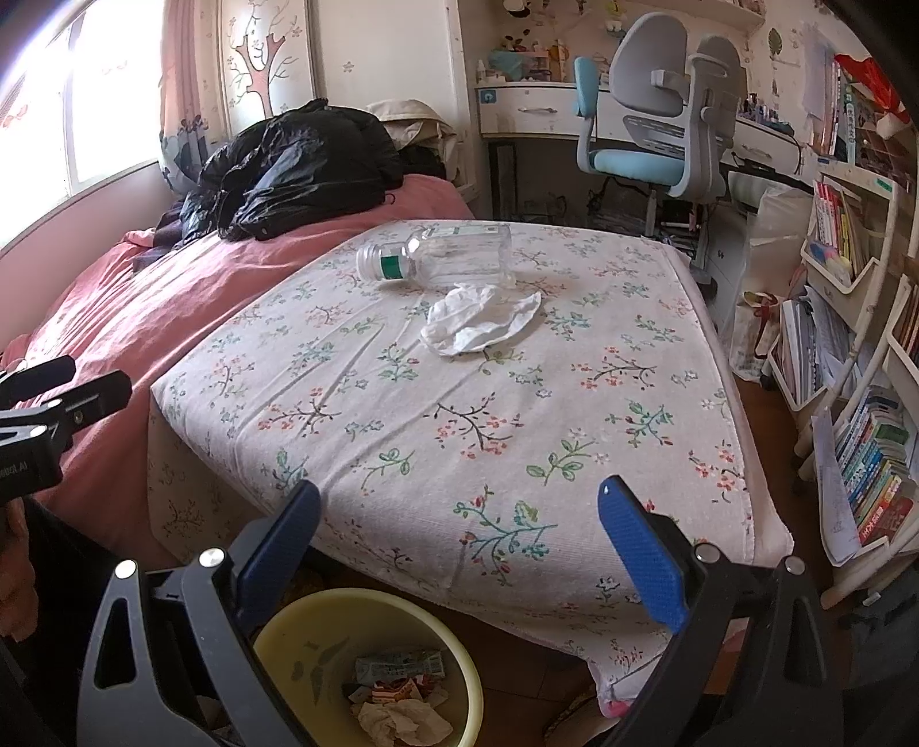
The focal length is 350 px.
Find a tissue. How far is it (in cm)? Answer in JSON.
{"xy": [470, 320], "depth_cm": 27.6}
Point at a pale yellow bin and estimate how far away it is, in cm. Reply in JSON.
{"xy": [308, 647], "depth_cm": 28.3}
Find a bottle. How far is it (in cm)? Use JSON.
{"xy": [458, 255], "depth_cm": 30.9}
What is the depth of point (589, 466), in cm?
16.6
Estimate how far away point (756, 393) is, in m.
0.754
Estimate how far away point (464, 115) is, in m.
0.954
